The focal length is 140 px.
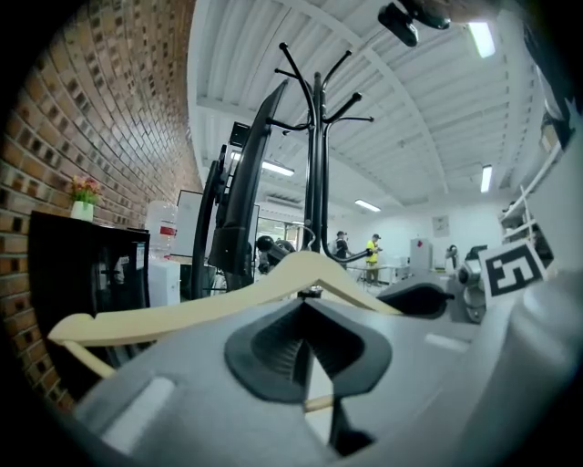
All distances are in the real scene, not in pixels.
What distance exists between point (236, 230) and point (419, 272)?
161.76 inches

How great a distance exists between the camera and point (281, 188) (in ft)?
11.567

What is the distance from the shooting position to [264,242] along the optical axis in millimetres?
146

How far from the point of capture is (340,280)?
0.482 feet

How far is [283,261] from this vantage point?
139mm

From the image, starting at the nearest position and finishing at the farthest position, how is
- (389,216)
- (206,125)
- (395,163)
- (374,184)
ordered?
(206,125) → (395,163) → (374,184) → (389,216)

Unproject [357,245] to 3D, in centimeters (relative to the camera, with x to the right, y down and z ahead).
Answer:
(217.2, 55.1, 470.4)

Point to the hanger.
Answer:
(182,315)

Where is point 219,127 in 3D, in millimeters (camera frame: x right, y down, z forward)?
(-1177, -1564, 1588)

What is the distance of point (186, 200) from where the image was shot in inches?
56.99

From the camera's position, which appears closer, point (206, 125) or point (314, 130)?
point (314, 130)

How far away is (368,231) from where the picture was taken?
4467mm

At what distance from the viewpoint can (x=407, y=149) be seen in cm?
168.2

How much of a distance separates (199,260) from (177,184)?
153.7 centimetres

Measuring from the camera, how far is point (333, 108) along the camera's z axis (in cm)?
134.1

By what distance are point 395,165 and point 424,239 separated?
2.083 meters

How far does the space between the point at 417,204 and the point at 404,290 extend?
472.4 centimetres

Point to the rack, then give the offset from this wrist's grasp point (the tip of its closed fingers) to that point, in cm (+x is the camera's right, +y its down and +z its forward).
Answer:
(317, 164), offset (3.3, -19.3, 15.8)

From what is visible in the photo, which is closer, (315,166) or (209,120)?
(315,166)
